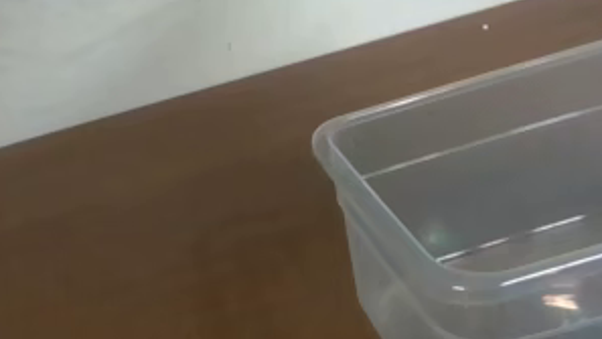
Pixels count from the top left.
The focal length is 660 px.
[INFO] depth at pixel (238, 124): 22.0 inches.
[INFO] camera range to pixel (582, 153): 14.6 inches.
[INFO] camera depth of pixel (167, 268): 16.0 inches.
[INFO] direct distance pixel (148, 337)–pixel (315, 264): 4.2 inches.
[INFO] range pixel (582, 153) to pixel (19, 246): 14.0 inches.
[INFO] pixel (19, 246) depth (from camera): 17.5 inches.
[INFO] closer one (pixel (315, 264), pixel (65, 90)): Pixel (315, 264).
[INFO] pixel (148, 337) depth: 14.0 inches.
